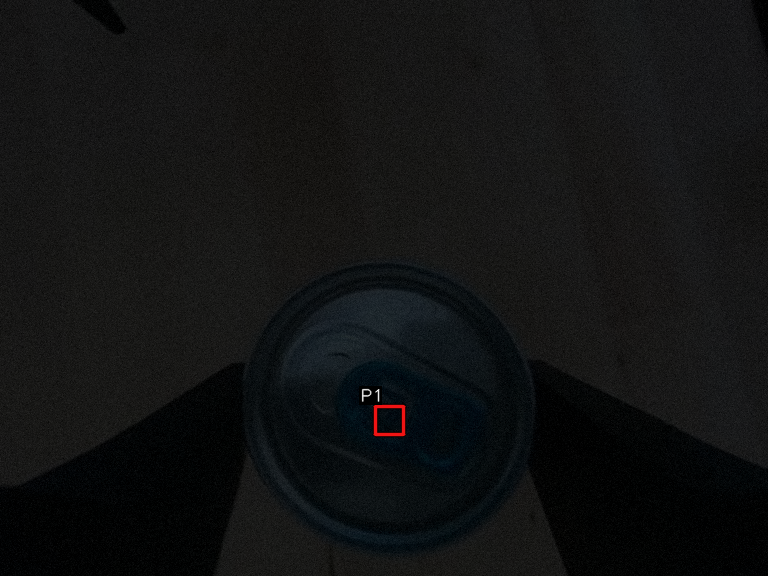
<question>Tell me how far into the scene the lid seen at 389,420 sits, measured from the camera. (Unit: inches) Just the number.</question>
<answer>3</answer>
